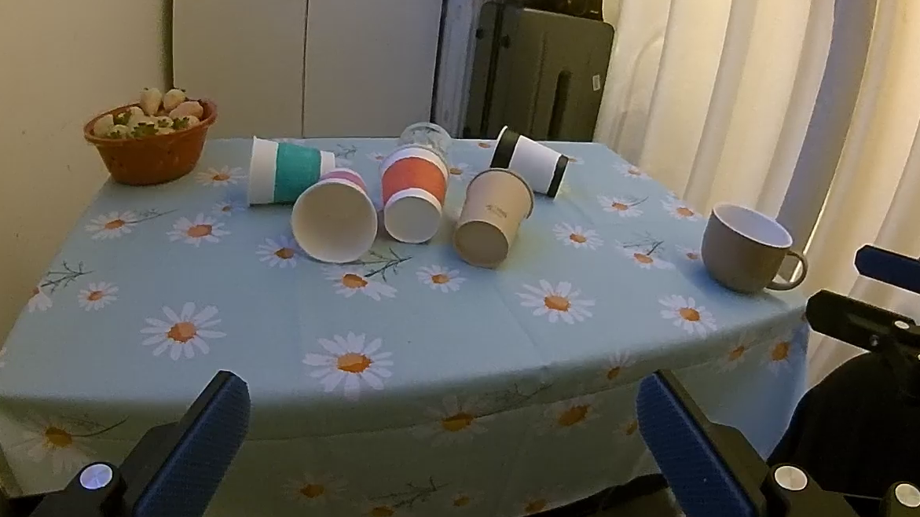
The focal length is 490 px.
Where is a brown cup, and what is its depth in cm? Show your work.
Pixel: (493, 217)
Edges: (463, 203), (517, 232)
Apparent span = sqrt((517 - 463)^2 + (232 - 203)^2) = 61 px
Real span: about 5.7 cm
Depth = focal length * real span / apparent span = 490 * 5.7 / 61 = 45.8 cm
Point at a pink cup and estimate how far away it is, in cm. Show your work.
Pixel: (336, 219)
Edges: (321, 174), (345, 262)
Apparent span = sqrt((345 - 321)^2 + (262 - 174)^2) = 91 px
Real span: about 8.1 cm
Depth = focal length * real span / apparent span = 490 * 8.1 / 91 = 43.6 cm
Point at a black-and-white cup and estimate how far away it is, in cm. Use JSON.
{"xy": [531, 162], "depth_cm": 58.3}
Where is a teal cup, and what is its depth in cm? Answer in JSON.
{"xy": [285, 170], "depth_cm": 47.5}
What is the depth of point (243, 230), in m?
0.452
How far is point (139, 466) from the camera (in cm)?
6.9
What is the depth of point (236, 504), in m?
0.312
